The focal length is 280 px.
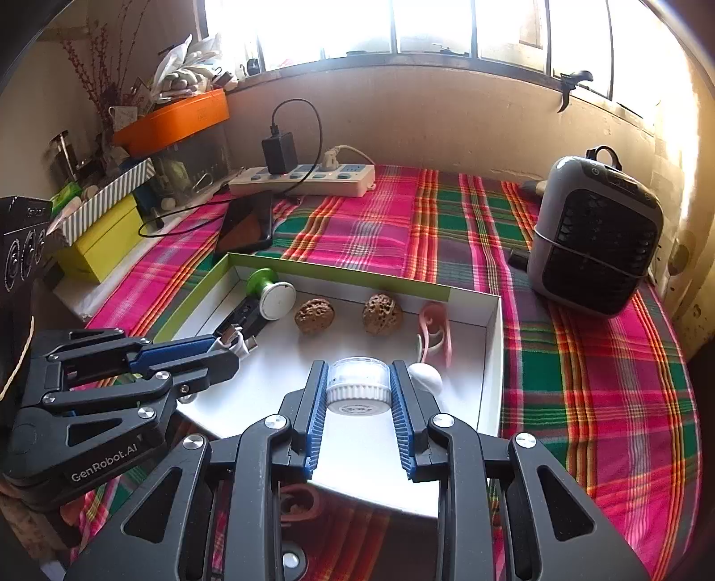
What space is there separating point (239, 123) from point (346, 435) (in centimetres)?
63.5

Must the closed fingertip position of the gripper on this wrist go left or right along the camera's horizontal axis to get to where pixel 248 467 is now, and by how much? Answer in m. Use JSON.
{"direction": "left", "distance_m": 0.029}

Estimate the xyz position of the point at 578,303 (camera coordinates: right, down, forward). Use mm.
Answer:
(197, 3, 185)

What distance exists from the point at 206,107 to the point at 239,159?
0.582ft

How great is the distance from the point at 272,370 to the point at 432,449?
0.147 meters

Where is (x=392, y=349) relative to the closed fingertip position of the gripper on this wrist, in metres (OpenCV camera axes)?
(0.025, -0.001, 0.066)

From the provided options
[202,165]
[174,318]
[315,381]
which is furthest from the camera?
[202,165]

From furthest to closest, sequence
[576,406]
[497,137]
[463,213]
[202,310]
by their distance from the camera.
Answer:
[497,137], [463,213], [202,310], [576,406]

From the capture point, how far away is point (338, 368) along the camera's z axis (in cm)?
11.0

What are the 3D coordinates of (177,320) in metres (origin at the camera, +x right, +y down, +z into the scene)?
(-0.149, 0.017, 0.194)

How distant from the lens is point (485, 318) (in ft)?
0.628

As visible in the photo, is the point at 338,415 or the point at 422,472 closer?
the point at 422,472

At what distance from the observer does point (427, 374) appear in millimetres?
154

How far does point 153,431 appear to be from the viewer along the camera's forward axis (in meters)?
0.075

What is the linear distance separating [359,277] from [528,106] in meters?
0.446

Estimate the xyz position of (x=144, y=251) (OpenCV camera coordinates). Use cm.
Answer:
(-35.2, -8.0, 35.3)

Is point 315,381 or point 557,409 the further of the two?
point 557,409

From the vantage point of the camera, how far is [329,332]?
0.210 m

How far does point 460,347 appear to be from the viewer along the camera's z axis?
0.621 ft

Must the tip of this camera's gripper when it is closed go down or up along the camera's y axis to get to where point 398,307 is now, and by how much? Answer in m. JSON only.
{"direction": "up", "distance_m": 0.031}

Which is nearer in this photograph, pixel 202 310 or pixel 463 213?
pixel 202 310

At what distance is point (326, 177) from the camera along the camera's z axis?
379 millimetres

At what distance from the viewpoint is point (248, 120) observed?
47.7 cm

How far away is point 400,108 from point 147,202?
1.832ft

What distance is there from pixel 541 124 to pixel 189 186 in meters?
0.690

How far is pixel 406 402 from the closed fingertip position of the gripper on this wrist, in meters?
0.043

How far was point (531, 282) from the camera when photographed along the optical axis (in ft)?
0.709
